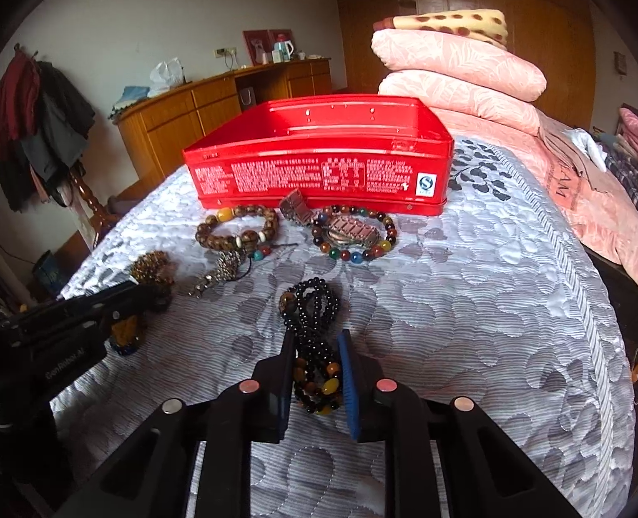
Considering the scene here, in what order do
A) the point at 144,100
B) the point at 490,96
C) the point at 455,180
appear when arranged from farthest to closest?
1. the point at 144,100
2. the point at 490,96
3. the point at 455,180

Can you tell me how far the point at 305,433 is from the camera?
0.318 feet

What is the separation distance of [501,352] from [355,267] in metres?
0.108

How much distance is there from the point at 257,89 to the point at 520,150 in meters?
2.070

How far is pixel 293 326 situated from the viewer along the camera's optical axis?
12.5 centimetres

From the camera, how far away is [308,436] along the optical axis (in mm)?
95

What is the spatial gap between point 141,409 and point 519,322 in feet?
0.769

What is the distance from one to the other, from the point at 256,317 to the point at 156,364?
73 millimetres

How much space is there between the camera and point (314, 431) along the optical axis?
97mm

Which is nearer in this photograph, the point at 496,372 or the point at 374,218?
the point at 496,372

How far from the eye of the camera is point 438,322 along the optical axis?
131mm

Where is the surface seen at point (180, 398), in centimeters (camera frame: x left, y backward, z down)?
(7.6, -11.1, 7.5)

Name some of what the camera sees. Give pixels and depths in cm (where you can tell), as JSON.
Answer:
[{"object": "black bead strand", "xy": [312, 320]}, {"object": "open red tin", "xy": [320, 163], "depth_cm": 19.1}, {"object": "multicoloured bracelet", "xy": [354, 234]}]

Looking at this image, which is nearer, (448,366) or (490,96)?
(448,366)

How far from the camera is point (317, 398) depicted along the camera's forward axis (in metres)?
0.103

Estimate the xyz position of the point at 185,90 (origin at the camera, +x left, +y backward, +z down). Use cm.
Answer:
(81.8, -117.9, -106.4)

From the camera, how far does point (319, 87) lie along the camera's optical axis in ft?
7.481

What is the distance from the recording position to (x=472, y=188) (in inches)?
9.12
